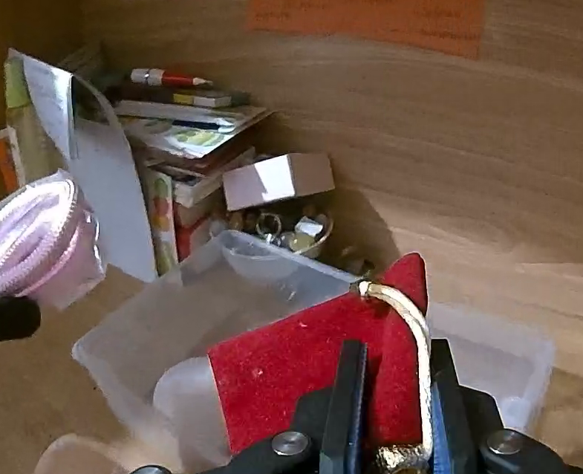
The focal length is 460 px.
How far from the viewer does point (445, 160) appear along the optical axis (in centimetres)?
35.8

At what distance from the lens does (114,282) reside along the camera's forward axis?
0.429 metres

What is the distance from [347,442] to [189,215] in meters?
0.334

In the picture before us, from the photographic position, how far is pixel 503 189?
343 mm

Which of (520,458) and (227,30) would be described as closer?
(520,458)

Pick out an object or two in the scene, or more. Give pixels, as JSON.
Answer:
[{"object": "gold cord", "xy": [420, 351]}, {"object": "clear plastic bin", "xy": [501, 365]}]

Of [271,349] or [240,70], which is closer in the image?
[271,349]

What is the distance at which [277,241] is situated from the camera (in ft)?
1.239

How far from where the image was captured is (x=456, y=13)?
295mm

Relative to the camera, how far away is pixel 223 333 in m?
0.365

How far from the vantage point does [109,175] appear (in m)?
0.382

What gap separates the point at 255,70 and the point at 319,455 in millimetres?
385

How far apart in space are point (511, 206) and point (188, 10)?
35.6 centimetres

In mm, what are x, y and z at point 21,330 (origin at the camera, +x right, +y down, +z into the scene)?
(-118, 38, 170)

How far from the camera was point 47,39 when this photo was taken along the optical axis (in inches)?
17.85

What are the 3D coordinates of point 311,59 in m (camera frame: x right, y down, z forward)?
(0.013, -0.152, 0.375)

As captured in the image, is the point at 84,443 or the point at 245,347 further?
the point at 84,443

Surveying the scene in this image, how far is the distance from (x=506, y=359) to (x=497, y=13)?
9.60 inches
